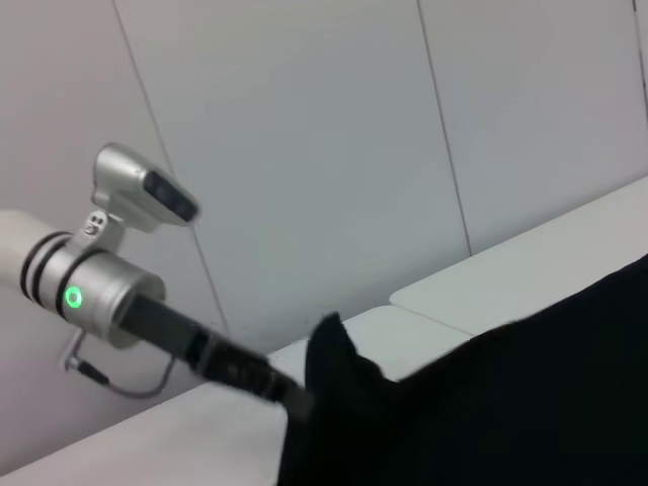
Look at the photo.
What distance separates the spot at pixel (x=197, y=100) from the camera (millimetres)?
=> ~770 millimetres
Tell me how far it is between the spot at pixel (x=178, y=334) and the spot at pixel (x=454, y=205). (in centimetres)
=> ~59.6 centimetres
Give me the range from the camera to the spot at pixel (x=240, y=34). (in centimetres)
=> ~77.6 centimetres
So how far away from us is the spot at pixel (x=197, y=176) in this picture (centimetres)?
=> ~78.8 centimetres
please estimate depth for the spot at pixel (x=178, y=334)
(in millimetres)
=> ~458 millimetres
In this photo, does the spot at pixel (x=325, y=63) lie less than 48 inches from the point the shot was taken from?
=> yes
